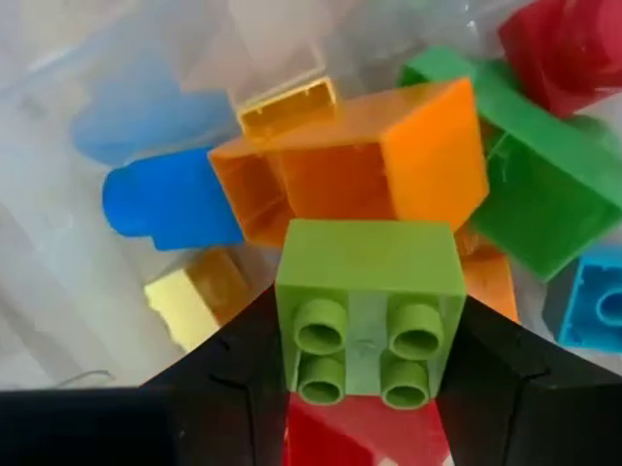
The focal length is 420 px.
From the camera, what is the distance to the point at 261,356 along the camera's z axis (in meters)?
0.067

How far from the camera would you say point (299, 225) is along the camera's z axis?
86mm

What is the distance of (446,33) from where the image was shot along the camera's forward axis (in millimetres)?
135

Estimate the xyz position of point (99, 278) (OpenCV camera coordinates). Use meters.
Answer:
(-0.097, 0.021, 0.196)

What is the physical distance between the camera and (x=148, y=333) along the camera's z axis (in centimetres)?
20.4

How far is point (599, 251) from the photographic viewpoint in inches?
5.37

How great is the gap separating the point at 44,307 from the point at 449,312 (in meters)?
0.207

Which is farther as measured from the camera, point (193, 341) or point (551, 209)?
point (193, 341)

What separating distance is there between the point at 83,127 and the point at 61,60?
0.083ft

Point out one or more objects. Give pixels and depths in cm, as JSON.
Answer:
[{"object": "lime-green four-stud brick", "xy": [367, 317], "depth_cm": 7.7}]

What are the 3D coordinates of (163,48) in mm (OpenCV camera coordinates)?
(-53, -66, 153)

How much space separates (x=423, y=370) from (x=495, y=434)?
0.018m

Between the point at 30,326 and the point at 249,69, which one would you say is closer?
the point at 249,69

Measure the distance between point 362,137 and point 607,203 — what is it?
0.061 metres

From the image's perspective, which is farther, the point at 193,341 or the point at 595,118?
the point at 193,341

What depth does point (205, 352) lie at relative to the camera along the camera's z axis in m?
0.069

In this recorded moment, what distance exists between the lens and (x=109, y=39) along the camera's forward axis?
155mm

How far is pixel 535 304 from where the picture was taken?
0.160 metres
